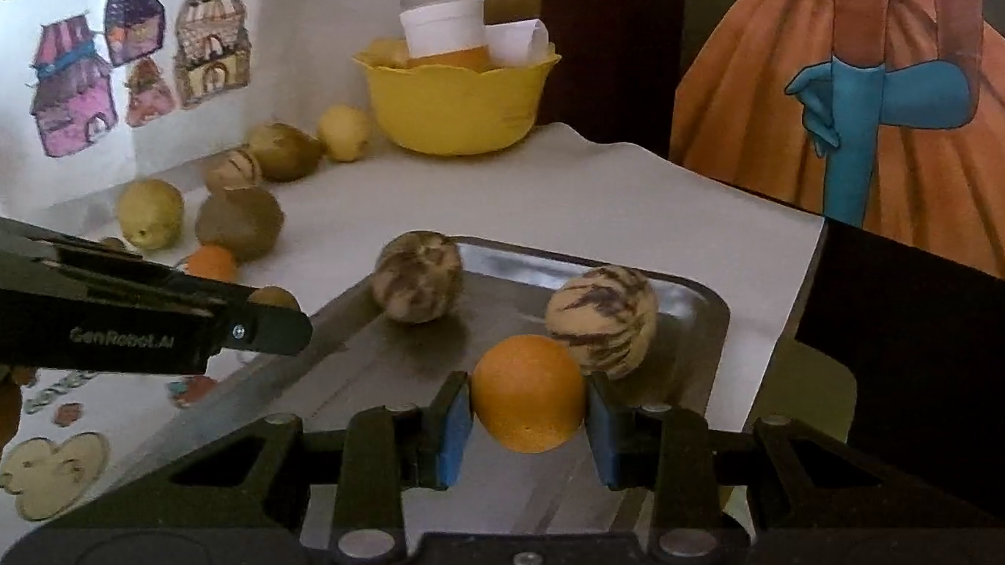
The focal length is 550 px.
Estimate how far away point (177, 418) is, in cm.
20.5
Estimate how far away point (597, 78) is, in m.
0.733
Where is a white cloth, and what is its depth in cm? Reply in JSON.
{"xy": [564, 193], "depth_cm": 46.7}
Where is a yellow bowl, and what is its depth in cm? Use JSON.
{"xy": [434, 111], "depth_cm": 48.0}
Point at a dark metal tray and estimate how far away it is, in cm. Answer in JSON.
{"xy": [361, 362], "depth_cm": 27.0}
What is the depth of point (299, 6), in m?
0.478
